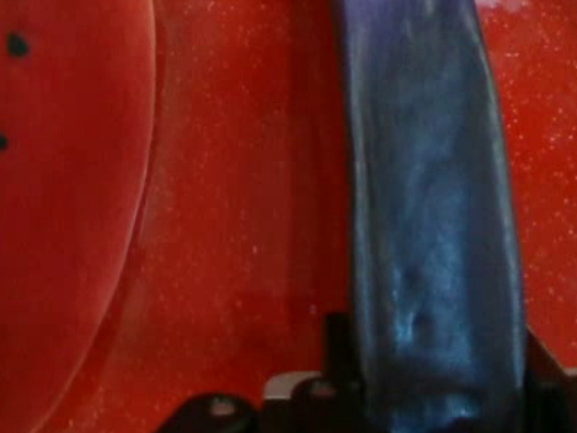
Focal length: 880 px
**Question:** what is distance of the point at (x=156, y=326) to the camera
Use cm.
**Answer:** 21.0 cm.

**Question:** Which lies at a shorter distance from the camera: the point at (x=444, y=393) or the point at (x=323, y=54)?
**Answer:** The point at (x=444, y=393).

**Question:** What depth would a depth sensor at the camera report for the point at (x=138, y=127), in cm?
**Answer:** 19.9 cm.

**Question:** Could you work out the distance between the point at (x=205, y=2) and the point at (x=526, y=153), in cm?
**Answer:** 8.8 cm.

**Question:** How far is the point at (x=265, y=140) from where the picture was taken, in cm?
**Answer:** 21.7 cm.

